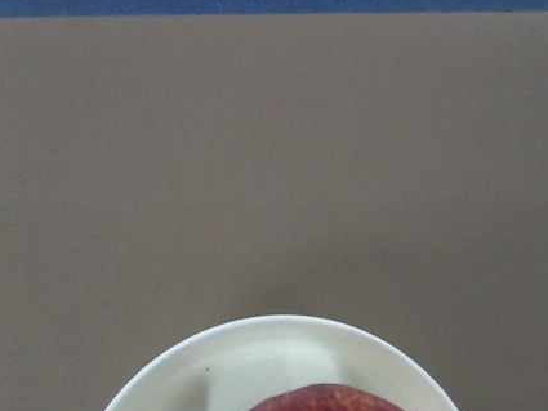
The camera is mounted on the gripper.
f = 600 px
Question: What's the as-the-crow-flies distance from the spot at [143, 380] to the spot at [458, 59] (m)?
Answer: 0.166 m

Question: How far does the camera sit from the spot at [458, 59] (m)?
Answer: 0.235 m

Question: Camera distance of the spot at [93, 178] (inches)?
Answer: 9.0 in

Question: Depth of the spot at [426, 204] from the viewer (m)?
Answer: 0.225 m

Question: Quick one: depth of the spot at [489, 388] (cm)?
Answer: 21.4 cm

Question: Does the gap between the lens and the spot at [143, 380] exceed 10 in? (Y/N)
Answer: N

